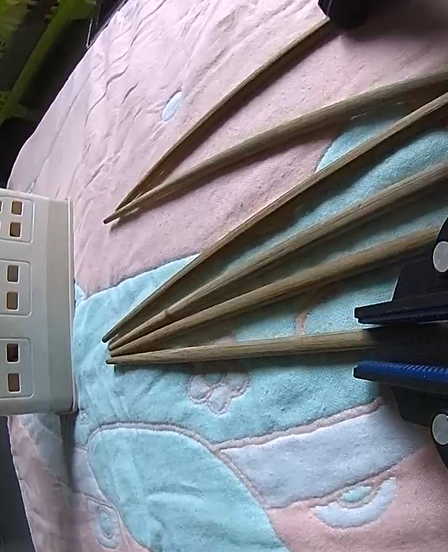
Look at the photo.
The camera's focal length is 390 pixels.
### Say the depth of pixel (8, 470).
56.2 cm

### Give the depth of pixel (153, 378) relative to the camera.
20.9 cm

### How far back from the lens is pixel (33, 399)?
26.3 cm

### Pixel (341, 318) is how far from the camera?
13.4 cm

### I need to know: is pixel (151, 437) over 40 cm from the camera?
no

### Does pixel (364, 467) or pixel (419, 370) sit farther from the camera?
pixel (364, 467)

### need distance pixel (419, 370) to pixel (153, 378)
15.8 cm

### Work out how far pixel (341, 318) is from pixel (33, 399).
24.1 cm

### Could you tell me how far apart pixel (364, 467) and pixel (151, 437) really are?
12.9 cm

